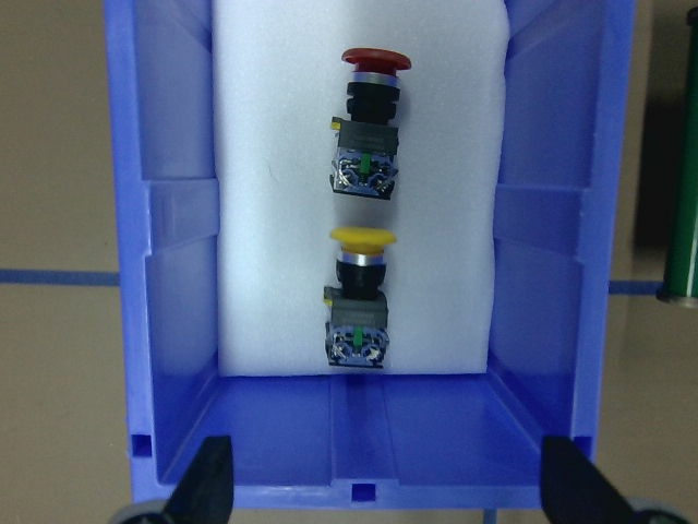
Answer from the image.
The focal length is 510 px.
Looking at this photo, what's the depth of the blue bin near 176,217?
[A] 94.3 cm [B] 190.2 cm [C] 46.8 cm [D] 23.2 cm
D
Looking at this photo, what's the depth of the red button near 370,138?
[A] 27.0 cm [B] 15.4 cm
A
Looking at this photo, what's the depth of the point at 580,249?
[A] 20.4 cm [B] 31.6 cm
A
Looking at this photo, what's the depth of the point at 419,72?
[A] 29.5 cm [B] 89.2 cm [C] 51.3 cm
A
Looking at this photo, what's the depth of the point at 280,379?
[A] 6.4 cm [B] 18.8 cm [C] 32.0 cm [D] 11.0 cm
C
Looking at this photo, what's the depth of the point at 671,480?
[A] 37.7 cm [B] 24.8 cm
A
